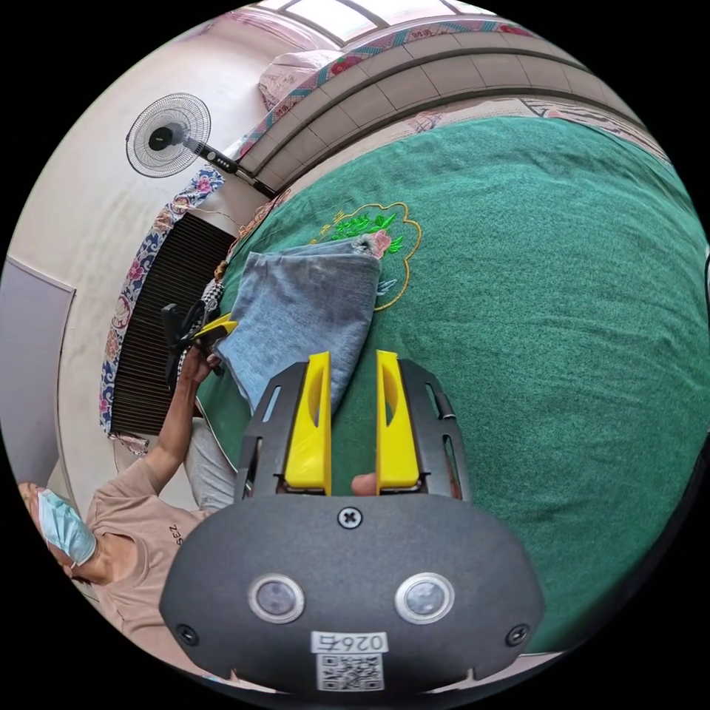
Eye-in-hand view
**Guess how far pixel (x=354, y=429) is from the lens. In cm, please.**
21.8

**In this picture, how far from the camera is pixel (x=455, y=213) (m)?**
0.192

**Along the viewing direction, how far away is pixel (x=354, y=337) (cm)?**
22.8

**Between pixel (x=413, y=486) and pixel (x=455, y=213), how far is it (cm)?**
27.1

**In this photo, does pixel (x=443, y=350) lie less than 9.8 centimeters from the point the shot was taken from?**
Nope

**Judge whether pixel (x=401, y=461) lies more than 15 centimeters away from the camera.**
Nope

